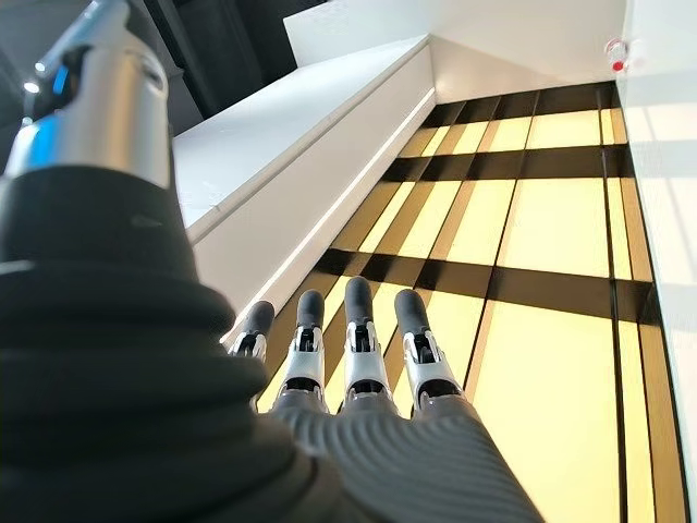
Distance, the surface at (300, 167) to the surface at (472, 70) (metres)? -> 1.18 m
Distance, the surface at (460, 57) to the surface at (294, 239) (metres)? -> 1.30 m
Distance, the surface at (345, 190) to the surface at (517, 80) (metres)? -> 1.06 m
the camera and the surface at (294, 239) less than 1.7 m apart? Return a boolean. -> true
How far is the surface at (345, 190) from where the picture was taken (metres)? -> 1.16 m
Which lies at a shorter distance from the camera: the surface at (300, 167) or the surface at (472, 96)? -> the surface at (300, 167)
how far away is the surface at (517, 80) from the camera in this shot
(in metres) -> 1.58 m
